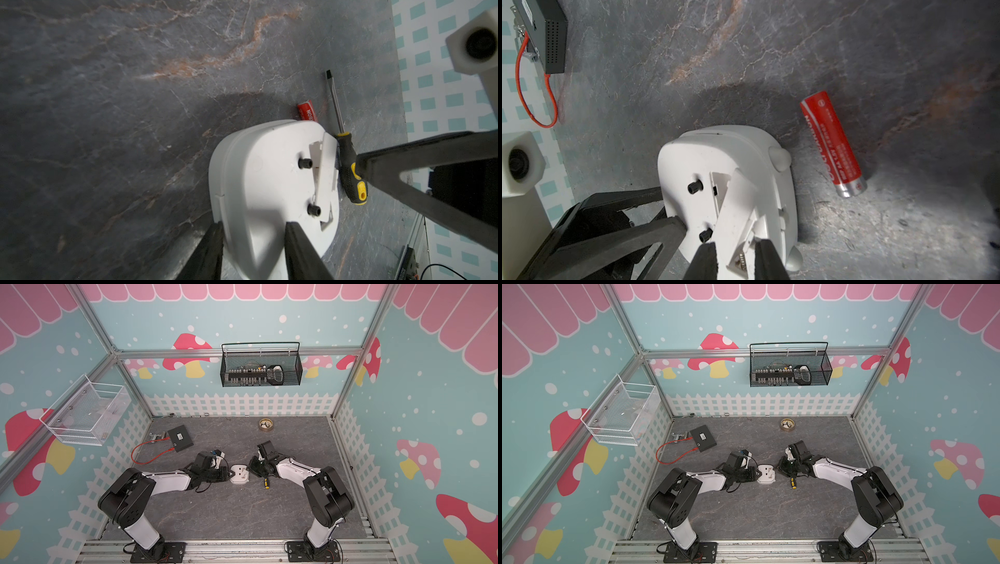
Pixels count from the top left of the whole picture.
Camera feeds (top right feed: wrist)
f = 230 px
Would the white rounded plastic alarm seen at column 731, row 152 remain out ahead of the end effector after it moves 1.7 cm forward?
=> Yes
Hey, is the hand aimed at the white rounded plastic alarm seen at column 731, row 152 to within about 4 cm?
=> Yes
